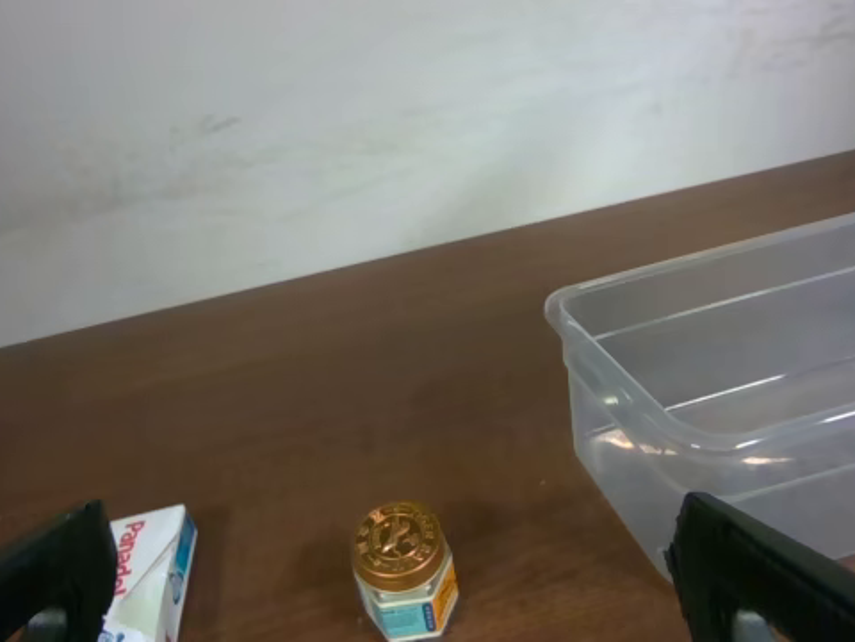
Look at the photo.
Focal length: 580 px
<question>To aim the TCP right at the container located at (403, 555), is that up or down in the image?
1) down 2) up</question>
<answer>1) down</answer>
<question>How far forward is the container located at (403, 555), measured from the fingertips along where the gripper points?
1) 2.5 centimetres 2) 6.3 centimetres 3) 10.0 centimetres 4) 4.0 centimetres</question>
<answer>3) 10.0 centimetres</answer>
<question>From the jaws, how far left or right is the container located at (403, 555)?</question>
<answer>Right: 0.2 centimetres</answer>
